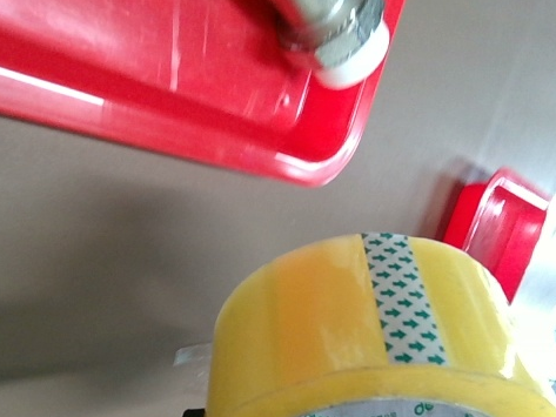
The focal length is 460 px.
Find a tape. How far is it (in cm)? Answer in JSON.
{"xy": [366, 345], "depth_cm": 11.1}
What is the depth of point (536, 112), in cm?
52.2
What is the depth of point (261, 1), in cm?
21.3
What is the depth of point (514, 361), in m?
0.11
